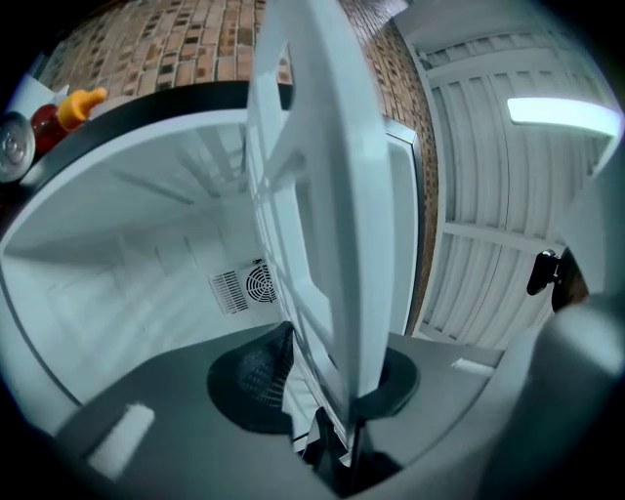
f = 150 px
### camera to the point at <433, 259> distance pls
1162 millimeters

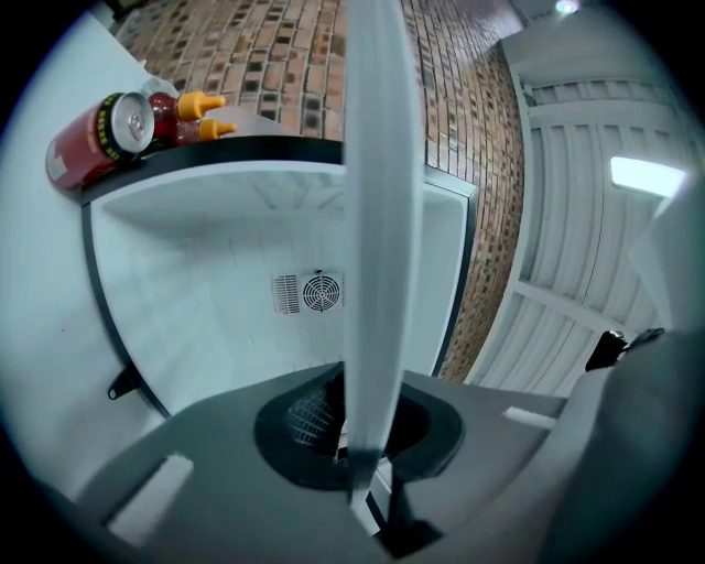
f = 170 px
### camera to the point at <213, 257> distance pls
262 millimeters

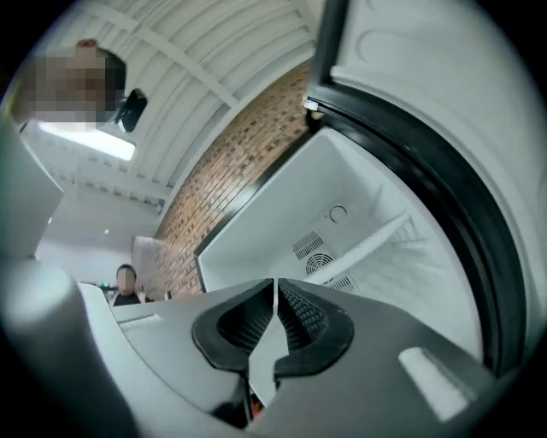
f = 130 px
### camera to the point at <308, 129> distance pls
169 millimeters

